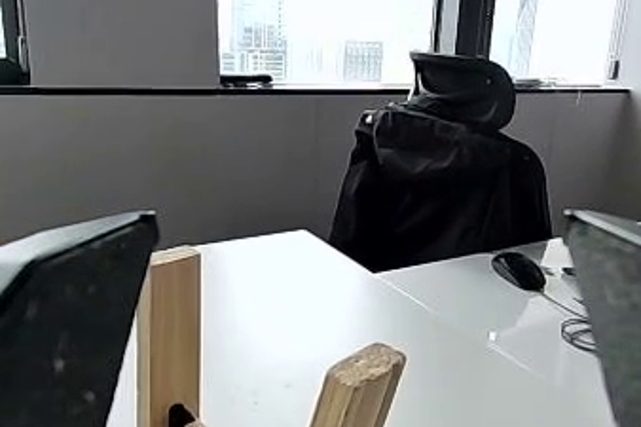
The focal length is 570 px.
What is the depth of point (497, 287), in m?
0.909
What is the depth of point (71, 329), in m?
0.076
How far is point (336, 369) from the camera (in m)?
0.190
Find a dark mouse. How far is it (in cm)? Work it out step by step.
Pixel: (511, 264)
Opposite edges: (496, 255), (543, 284)
Apparent span = sqrt((543 - 496)**2 + (284 - 255)**2) = 55 px
Real span ~ 9.0 cm
Depth = focal length * real span / apparent span = 570 * 9.0 / 55 = 93.3 cm
